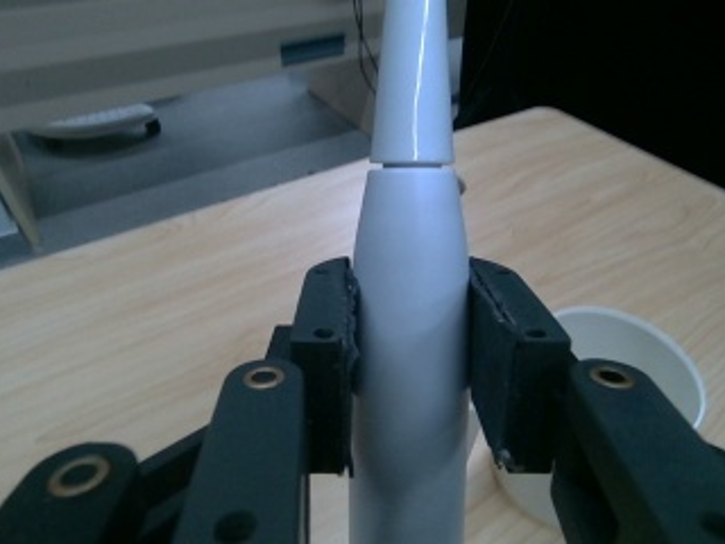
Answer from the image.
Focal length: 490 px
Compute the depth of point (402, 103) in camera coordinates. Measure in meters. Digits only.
0.093
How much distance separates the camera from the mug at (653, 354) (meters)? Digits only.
0.234
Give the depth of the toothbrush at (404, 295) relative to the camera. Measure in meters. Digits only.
0.093
